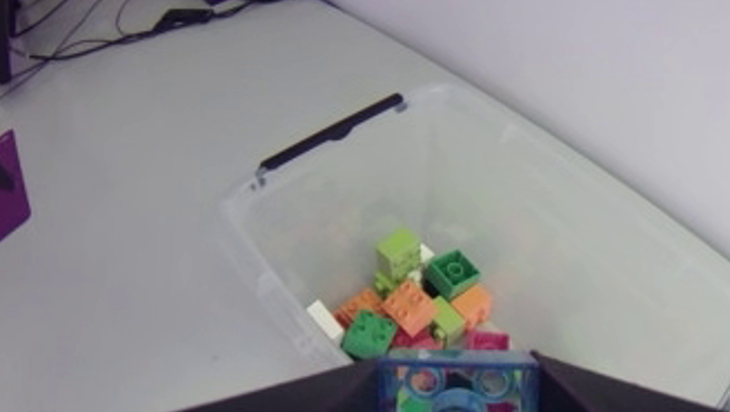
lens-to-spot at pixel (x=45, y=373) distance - 40.9 cm
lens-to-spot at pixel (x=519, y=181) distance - 32.5 cm
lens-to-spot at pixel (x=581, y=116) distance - 54.1 cm
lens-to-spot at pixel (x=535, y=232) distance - 33.1 cm
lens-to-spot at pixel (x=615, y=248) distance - 27.8 cm
